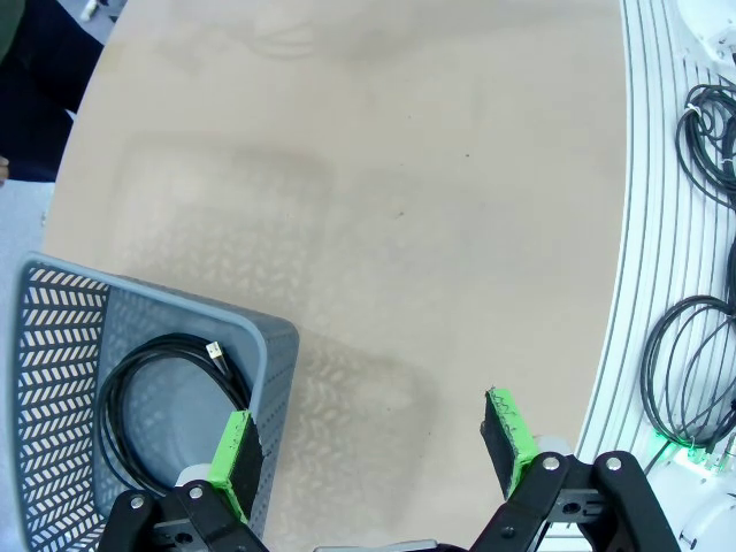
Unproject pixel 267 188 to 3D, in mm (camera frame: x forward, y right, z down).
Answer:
(358, -90, -83)

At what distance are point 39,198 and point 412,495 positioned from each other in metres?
1.698

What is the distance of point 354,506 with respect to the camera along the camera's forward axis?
13.62 inches

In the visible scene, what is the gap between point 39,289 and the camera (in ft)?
0.865

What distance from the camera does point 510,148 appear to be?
347mm

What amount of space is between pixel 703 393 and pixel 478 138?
521 mm

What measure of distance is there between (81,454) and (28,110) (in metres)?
0.648

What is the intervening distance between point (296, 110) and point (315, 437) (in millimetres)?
297

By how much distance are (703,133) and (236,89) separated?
65.8cm

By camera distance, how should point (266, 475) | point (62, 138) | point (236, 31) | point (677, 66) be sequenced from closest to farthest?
point (266, 475), point (236, 31), point (677, 66), point (62, 138)

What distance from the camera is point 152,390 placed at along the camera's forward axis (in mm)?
355

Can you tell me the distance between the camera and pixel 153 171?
0.365m

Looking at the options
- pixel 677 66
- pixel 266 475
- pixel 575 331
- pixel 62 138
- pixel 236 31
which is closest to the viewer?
pixel 266 475

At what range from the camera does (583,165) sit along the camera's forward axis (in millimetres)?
343

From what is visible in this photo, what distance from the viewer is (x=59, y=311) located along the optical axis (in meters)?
0.292

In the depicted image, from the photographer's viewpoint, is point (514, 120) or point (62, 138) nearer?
point (514, 120)

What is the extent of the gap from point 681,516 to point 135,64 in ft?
2.865

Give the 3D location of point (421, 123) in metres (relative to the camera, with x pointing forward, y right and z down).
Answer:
(0.352, 0.048, -0.141)

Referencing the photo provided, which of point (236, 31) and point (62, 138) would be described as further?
point (62, 138)

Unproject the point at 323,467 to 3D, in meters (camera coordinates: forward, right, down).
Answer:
(0.349, -0.040, 0.168)

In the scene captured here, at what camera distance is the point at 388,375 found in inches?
13.70

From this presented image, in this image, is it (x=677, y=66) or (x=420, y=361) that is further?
(x=677, y=66)

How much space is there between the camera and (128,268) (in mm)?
364
